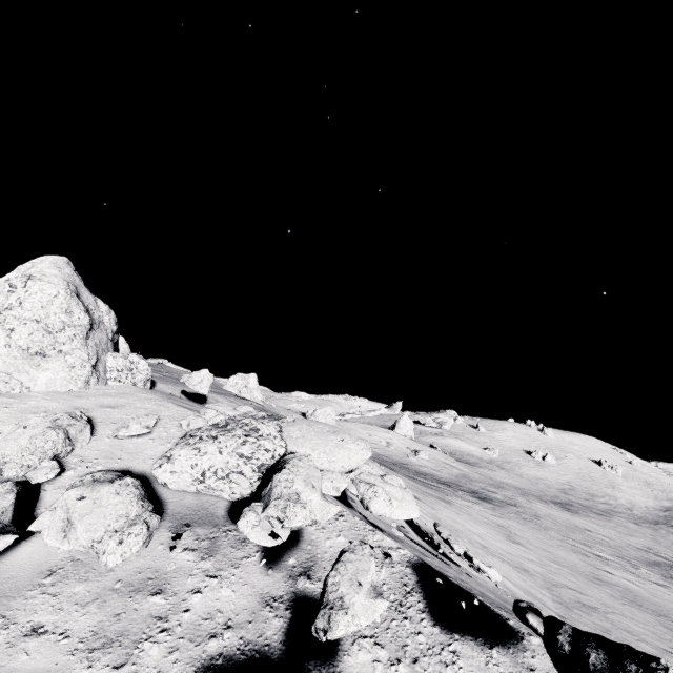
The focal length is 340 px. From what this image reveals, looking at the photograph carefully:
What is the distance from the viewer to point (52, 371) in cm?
584

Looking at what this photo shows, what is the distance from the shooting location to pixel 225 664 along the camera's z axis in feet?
8.34

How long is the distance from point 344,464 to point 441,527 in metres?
3.08

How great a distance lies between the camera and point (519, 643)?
318 centimetres

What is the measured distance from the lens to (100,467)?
4.24 meters

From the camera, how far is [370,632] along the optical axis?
2.99 metres

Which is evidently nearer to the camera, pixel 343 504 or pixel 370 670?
pixel 370 670

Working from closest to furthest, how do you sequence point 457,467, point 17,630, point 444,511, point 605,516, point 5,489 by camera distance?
point 17,630 → point 5,489 → point 444,511 → point 457,467 → point 605,516

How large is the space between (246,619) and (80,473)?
273 centimetres

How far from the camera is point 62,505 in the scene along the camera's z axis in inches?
117

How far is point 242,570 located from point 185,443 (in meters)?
1.76

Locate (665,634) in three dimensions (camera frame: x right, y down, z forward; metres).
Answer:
(11.28, 10.23, 11.55)

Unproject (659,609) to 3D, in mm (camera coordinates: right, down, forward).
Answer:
(14294, 12063, 14875)

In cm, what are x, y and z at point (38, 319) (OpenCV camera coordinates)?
(-515, -30, 581)

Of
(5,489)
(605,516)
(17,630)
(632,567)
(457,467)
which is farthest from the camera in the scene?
(605,516)

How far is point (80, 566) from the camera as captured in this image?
3018 millimetres

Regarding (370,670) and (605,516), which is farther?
(605,516)

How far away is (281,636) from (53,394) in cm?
535

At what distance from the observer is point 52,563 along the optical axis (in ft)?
9.82

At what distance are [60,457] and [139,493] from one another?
193 cm

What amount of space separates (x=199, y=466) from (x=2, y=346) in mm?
4189

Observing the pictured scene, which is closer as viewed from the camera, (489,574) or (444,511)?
(489,574)

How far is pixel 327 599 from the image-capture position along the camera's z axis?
2135 mm
